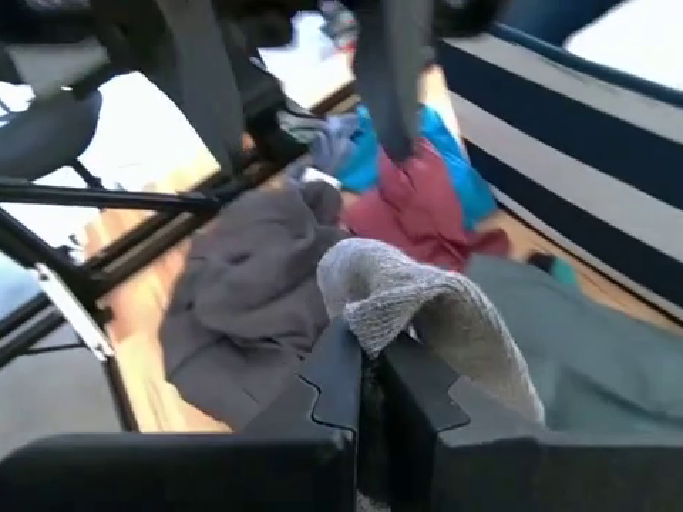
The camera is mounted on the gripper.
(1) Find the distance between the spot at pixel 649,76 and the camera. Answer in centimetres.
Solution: About 39.0 centimetres.
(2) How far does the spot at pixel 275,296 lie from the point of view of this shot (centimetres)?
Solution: About 45.7 centimetres.
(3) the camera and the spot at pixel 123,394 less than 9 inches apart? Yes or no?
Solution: No.
